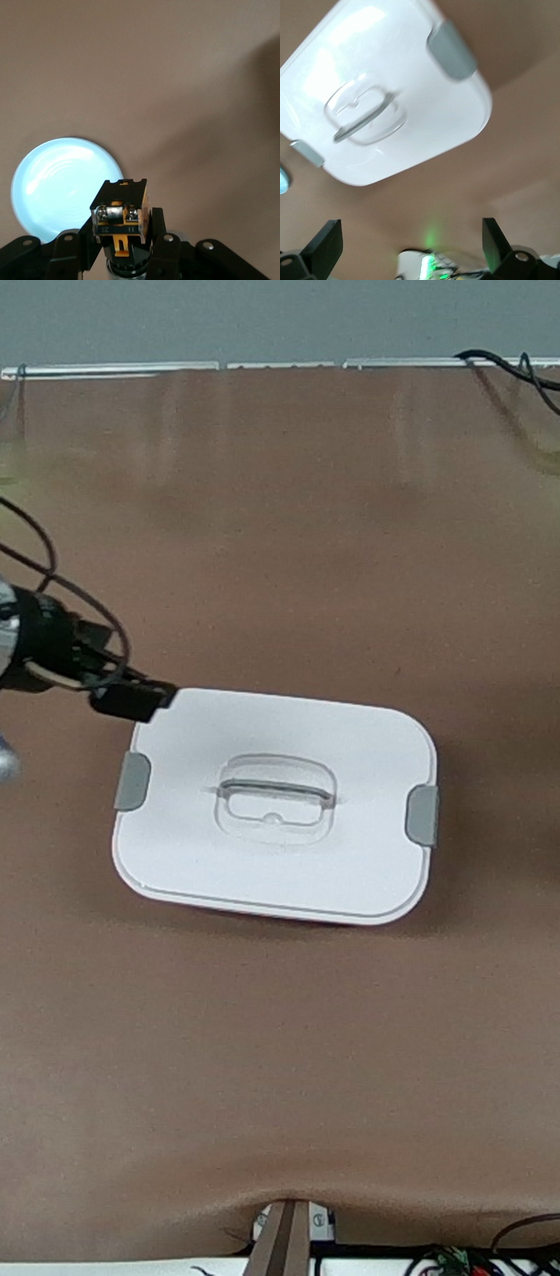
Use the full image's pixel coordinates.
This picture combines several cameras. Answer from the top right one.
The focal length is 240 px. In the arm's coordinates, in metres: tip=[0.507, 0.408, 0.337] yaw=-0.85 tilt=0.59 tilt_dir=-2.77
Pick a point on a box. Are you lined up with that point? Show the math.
Box: at (377, 85)
Going straight down, the gripper lands at: (449, 95)
Gap right in the picture ≈ -0.099 m
Gap up in the picture ≈ 0.004 m
Picture right, in the arm's axes = (cos(yaw), sin(yaw)) = (cos(-0.85), sin(-0.85)) = (0.660, -0.751)
Picture up, in the arm's axes = (-sin(yaw), cos(yaw)) = (0.751, 0.660)
Move = gap right · picture right + gap up · picture up = -0.099 · (0.660, -0.751) + 0.004 · (0.751, 0.660) = (-0.062, 0.077) m
New position = tip + move = (0.507, 0.408) + (-0.062, 0.077) = (0.445, 0.485) m
Distance to move = √((-0.062)² + 0.077²) = 0.099 m
Lined up (within 0.02 m)? 0.099 ≥ 0.02, so no
